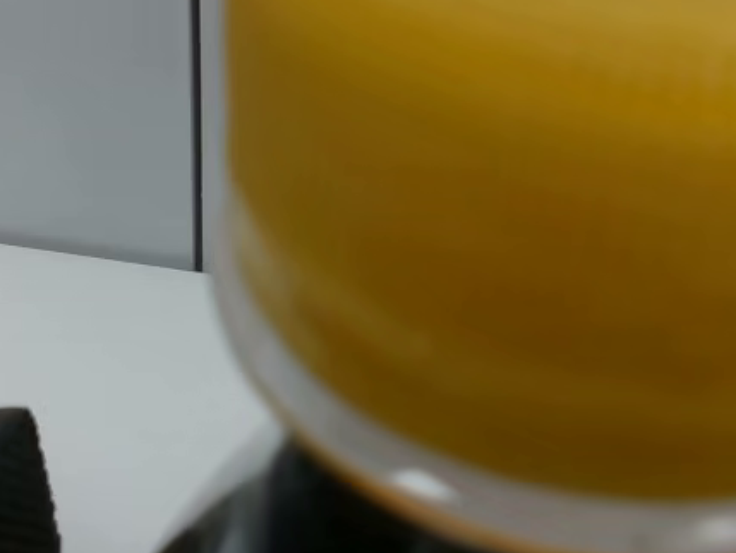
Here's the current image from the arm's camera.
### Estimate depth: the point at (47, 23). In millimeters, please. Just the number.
358

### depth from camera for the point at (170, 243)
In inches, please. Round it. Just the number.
17

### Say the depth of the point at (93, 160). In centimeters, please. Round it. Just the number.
40

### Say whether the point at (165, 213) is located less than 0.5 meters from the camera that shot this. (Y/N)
Y

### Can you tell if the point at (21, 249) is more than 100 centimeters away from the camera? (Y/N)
N

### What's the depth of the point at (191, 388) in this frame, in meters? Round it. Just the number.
0.38

